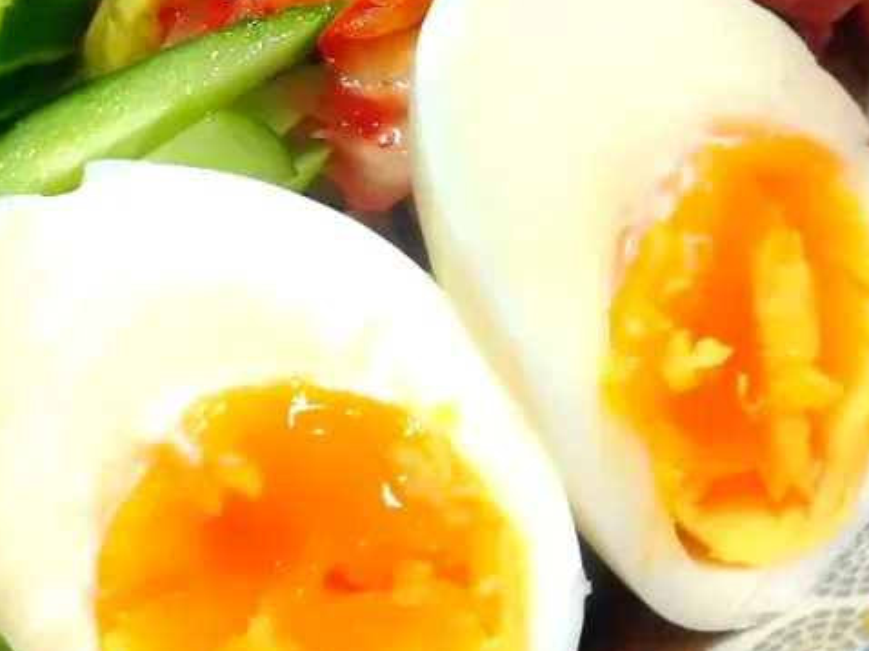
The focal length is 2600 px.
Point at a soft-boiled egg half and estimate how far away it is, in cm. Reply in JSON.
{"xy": [673, 262], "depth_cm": 19.4}
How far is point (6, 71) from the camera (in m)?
0.207
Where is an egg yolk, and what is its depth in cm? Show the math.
Position in the image: (757, 350)
Endpoints: (753, 564), (760, 135)
Size in pixels = √((760 - 753)² + (564 - 135)²) = 429 px
Physical size ≈ 3.2 cm
Distance from the camera = focal length × physical size / size in pixels = 2600 × 3.2 / 429 = 19.4 cm
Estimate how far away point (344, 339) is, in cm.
19.0
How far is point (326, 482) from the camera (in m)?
0.187
